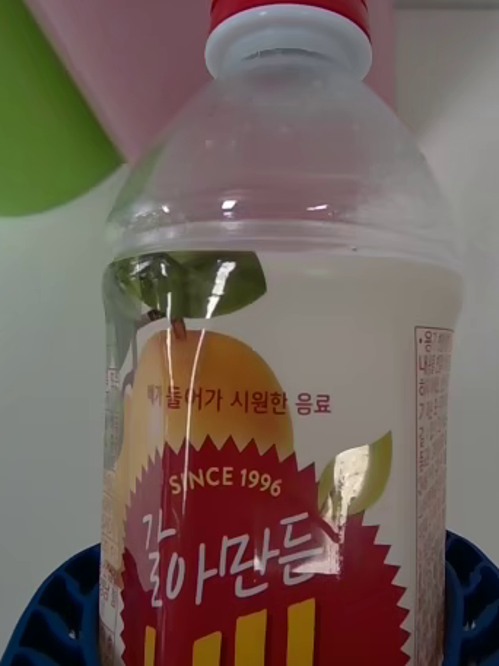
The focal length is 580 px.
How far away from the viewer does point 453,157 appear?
29.9cm

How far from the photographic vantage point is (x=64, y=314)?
0.31m

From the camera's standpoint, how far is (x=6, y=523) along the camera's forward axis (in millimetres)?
259

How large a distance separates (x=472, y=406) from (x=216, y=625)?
0.18m

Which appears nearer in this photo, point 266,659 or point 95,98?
point 266,659

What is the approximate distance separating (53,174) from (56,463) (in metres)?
0.17

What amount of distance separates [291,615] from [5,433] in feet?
0.80

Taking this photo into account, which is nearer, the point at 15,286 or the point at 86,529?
the point at 86,529

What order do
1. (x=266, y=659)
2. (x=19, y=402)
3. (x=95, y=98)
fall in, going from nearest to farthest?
(x=266, y=659) < (x=95, y=98) < (x=19, y=402)

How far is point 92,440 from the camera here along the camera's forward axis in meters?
0.27

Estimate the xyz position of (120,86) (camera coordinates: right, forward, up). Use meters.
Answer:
(-0.050, 0.225, 0.095)

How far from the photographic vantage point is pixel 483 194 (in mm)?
282

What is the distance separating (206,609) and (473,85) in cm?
33.0

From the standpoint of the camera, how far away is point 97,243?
1.095ft

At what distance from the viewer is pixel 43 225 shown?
1.166 ft

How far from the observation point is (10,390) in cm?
29.7

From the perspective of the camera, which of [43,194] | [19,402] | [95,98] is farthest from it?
[43,194]

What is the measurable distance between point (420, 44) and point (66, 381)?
287 mm

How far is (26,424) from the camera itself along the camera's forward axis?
11.16 inches

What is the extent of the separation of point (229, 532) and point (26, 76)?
28.6 cm

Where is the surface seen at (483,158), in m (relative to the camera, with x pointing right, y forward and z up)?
(0.121, 0.294, 0.090)

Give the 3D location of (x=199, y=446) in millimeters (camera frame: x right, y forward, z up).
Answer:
(-7, 80, -16)

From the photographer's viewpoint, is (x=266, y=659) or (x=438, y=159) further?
(x=438, y=159)
